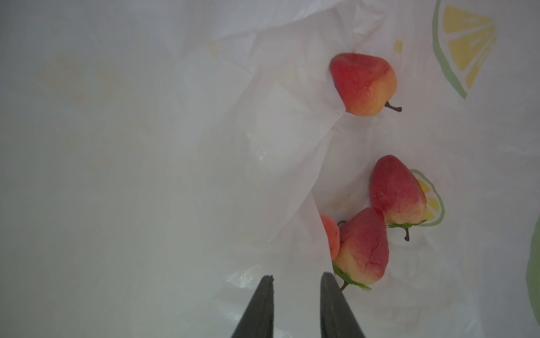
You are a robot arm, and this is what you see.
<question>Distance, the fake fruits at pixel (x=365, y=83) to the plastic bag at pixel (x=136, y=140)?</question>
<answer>20.6 cm</answer>
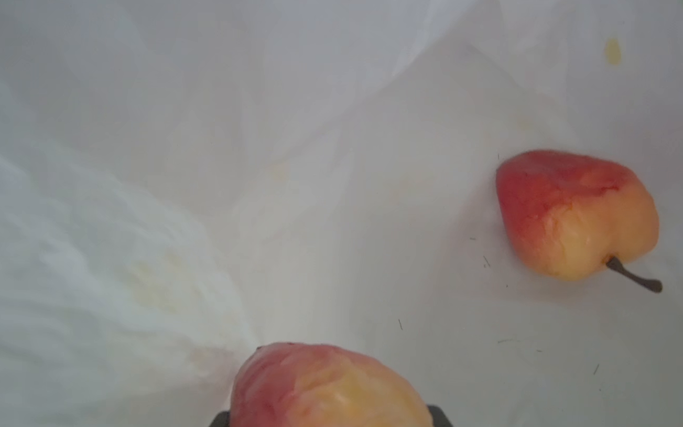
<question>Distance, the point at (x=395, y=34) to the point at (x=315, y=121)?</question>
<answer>8.0 cm</answer>
